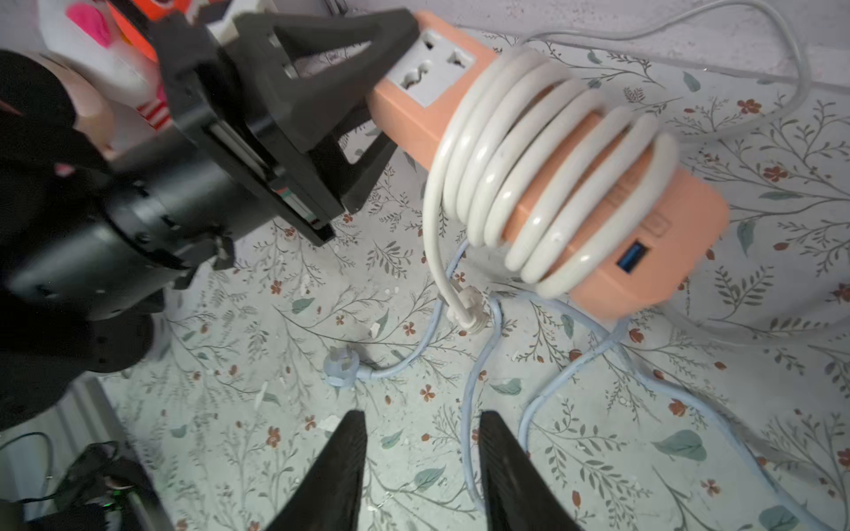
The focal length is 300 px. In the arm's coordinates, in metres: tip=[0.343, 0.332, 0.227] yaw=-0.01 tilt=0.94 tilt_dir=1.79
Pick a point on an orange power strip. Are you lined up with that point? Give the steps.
Orange power strip: pixel (680, 215)
Where the gripper would land if lowered vertically: (489, 416)
Gap right in the image: about 0.089 m
Gap up in the image: about 0.062 m
Image right, in the arm's axes = (cos(yaw), sin(yaw)) = (cos(-0.01), sin(-0.01)) = (1.000, -0.010)
Image up, in the arm's axes = (-sin(yaw), cos(yaw)) = (0.010, 1.000)
Move = gap right * image right + gap up * image up = 0.089 * (1.000, -0.010) + 0.062 * (0.010, 1.000) = (0.090, 0.061) m
Target = tip + move = (0.343, 0.332) + (0.090, 0.061) = (0.433, 0.393) m
Distance to move = sqrt(0.090^2 + 0.061^2) = 0.109 m
Lined up (within 0.02 m)? 0.109 >= 0.02, so no
